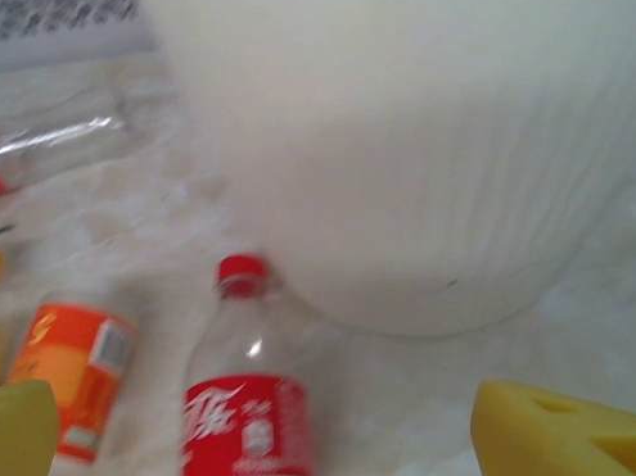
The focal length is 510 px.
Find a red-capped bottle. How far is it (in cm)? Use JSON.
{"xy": [246, 452], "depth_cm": 21.5}
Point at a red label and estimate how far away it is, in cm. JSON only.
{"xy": [246, 421], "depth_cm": 22.3}
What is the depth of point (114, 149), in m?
0.44
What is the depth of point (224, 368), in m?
0.24
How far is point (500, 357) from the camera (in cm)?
27.7
